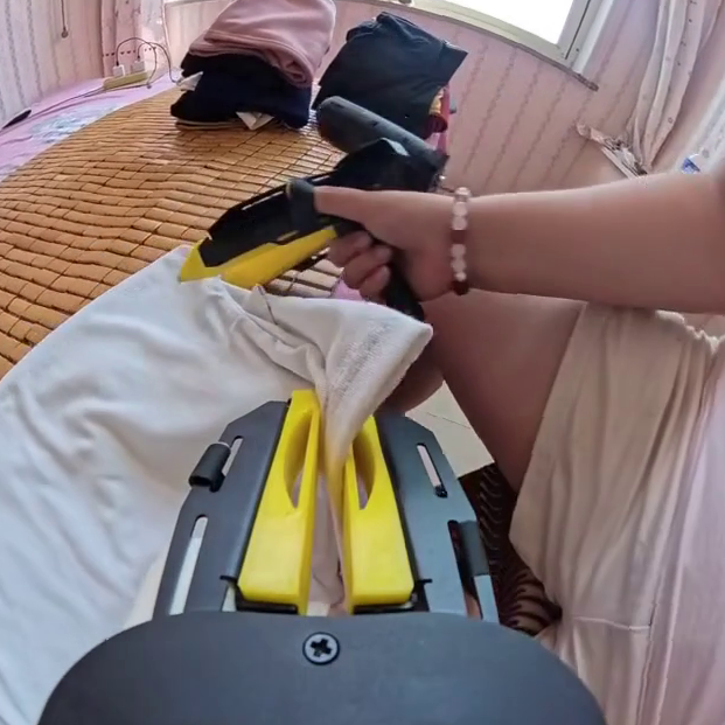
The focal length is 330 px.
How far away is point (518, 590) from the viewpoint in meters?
0.240

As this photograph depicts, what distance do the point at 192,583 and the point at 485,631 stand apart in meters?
0.058

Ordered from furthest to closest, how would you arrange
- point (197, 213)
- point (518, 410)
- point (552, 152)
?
point (552, 152), point (197, 213), point (518, 410)

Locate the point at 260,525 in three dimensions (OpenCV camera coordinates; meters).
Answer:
(-0.023, 0.037, 0.067)

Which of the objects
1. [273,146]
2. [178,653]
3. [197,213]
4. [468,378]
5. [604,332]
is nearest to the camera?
[178,653]

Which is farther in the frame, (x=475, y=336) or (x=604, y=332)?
(x=475, y=336)

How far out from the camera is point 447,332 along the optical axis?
0.347 meters

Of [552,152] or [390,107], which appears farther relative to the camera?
[552,152]

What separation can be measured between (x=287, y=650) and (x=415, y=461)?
0.059 meters

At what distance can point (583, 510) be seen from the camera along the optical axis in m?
0.185

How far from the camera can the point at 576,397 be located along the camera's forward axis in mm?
214

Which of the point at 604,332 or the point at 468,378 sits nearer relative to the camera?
the point at 604,332

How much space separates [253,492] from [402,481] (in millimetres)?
38

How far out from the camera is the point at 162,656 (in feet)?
0.111

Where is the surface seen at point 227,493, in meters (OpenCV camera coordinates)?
(-0.034, 0.032, 0.073)

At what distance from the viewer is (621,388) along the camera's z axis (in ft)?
0.609

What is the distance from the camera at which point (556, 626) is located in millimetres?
201

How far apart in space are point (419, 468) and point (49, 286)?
17.80 inches

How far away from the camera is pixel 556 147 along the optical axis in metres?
1.359

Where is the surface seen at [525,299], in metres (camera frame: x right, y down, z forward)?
(0.146, -0.058, 0.274)

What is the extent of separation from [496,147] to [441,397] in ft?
4.722

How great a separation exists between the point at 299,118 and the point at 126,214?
41.9 cm

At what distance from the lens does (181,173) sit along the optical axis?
1.479 ft
